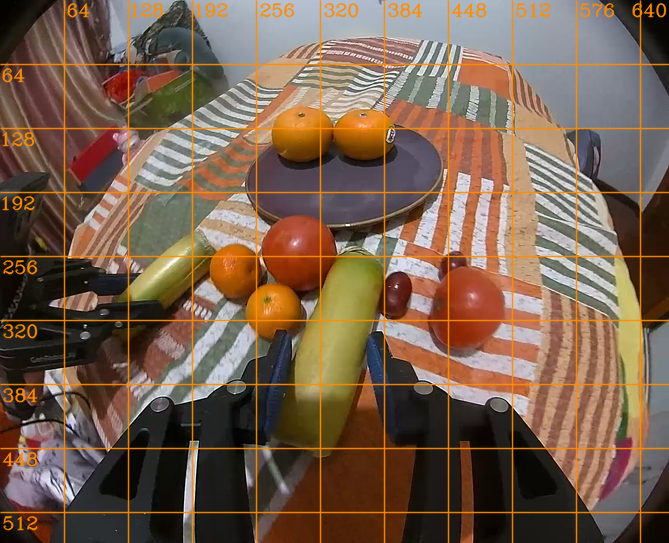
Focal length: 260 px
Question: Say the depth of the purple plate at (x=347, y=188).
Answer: 8.9 inches

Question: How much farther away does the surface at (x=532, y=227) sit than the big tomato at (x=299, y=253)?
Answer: 1.2 inches

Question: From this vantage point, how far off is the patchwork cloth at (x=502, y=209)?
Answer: 7.5 inches

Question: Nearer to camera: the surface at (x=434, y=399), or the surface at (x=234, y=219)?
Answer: the surface at (x=434, y=399)

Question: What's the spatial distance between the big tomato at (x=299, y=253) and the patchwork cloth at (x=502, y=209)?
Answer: 7.3 inches

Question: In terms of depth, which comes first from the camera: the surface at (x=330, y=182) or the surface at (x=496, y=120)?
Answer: the surface at (x=330, y=182)

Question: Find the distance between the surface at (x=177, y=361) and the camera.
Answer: 5.7 inches

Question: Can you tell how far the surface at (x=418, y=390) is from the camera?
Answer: 2.9 inches

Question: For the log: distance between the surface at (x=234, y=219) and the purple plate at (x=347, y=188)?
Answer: 4.2 inches

